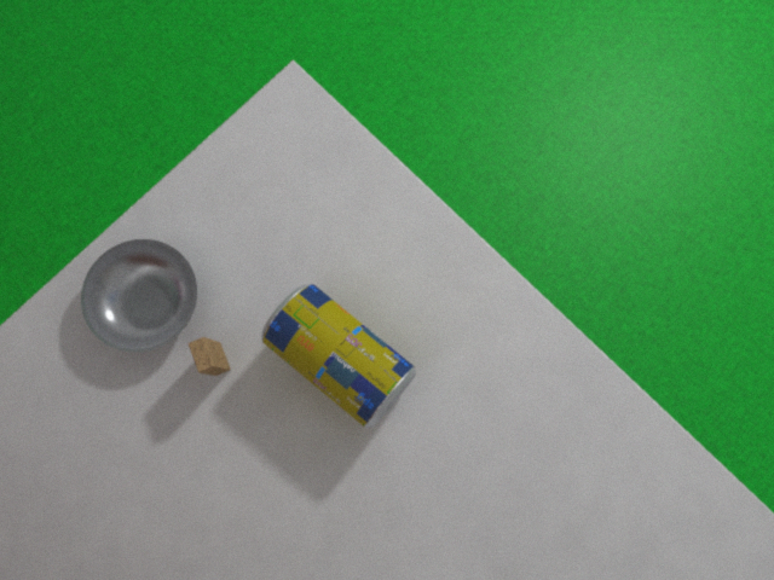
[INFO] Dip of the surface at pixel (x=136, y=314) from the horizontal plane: 0°
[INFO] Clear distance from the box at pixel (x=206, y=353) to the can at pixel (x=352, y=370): 41 millimeters
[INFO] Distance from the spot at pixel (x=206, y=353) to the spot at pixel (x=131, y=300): 109 millimeters
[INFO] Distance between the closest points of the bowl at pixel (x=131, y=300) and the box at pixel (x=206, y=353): 19 millimeters
